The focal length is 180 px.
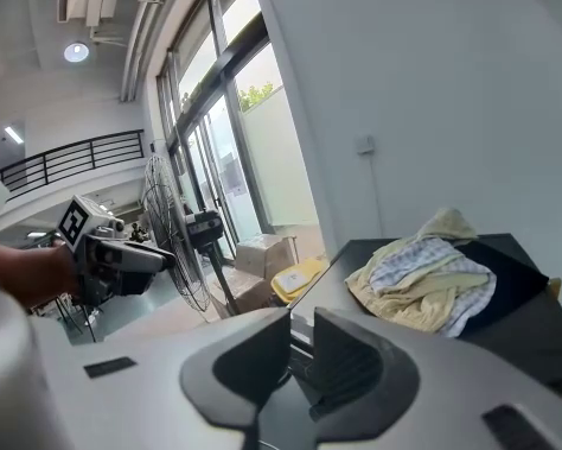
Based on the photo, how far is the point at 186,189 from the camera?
329.2 centimetres

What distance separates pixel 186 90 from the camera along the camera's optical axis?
7.496ft

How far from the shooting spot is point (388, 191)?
76.3cm

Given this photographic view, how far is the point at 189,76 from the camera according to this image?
2162mm

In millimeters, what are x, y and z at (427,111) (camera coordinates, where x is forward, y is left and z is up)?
(518, -599, 480)

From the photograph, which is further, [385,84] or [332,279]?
[385,84]

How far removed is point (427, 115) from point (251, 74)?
165.3 cm

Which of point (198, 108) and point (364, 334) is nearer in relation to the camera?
point (364, 334)

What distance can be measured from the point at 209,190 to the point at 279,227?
1.32 m

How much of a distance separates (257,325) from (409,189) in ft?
2.89

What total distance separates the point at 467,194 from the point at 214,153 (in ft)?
8.41

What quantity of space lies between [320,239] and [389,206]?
802mm

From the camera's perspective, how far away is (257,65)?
4.486ft

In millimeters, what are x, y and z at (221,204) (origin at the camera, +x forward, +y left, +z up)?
(2437, 832, 275)

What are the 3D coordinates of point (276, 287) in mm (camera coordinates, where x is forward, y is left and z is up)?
(1117, 31, -403)

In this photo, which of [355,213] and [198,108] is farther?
[198,108]

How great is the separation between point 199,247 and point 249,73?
1.73 m

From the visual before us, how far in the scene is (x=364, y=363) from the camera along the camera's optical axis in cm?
6.6

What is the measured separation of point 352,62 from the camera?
24.95 inches

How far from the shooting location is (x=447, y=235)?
360mm

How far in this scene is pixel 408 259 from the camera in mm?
351

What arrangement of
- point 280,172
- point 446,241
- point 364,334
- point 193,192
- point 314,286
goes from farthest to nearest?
1. point 193,192
2. point 280,172
3. point 314,286
4. point 446,241
5. point 364,334

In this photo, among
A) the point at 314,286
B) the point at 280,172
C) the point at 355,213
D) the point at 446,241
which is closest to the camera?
the point at 446,241
